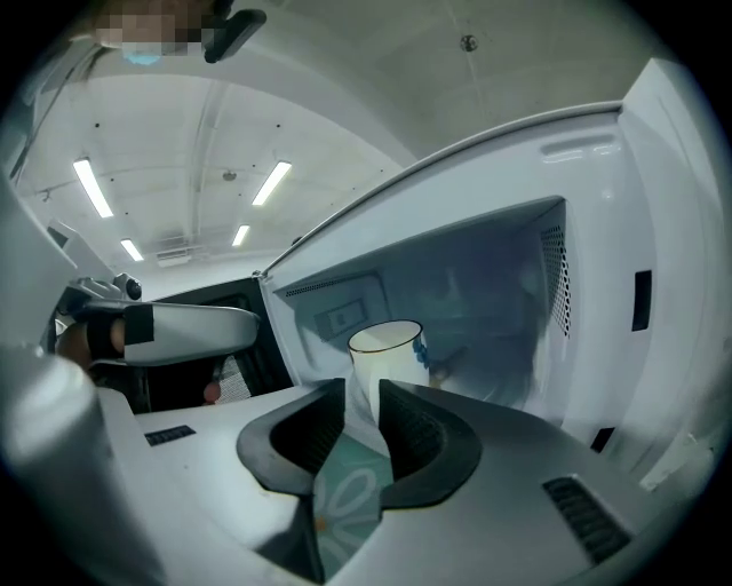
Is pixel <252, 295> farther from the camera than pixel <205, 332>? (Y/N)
Y

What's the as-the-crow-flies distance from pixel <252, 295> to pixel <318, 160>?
374.1 centimeters

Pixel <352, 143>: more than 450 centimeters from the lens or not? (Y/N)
N

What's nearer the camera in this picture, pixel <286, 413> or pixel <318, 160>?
It looks like pixel <286, 413> is nearer.

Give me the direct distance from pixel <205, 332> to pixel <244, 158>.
It comes to 363.5 centimeters.

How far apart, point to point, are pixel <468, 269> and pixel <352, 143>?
They're about 359.6 centimeters apart.

